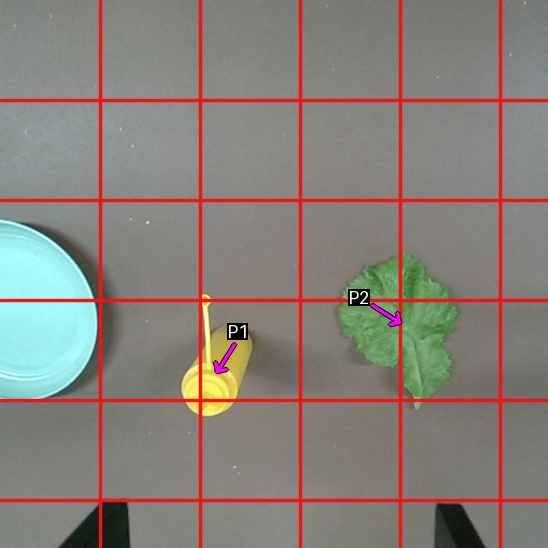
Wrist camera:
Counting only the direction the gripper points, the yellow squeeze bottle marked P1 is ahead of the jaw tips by 28.0 centimetres.
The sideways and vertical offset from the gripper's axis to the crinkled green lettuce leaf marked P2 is 9.8 centimetres to the right and 1.7 centimetres up.
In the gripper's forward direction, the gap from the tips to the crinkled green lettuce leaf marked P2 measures 39.9 centimetres.
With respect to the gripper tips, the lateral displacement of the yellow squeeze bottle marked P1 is 7.4 centimetres to the left.
